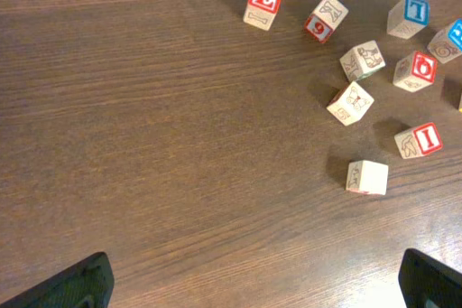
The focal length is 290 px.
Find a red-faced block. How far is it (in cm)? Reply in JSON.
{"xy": [416, 68], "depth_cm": 32.1}
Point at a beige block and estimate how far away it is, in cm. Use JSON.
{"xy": [366, 172], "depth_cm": 29.4}
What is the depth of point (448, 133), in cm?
35.6
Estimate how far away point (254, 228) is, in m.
0.294
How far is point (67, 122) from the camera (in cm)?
27.0
